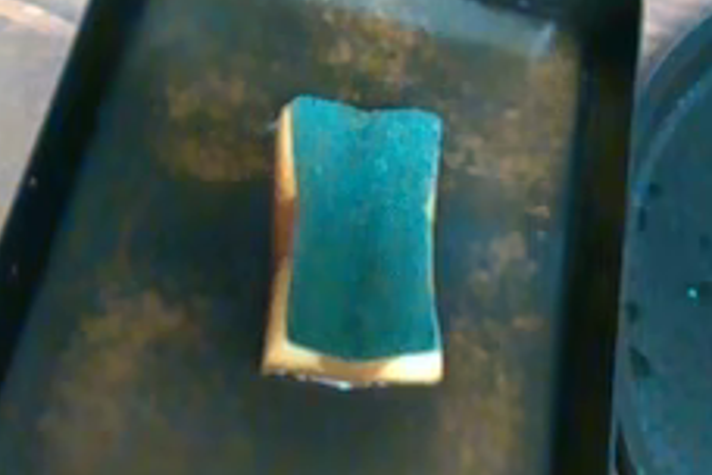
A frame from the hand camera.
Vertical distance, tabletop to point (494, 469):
0.0 cm
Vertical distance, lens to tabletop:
31.0 cm
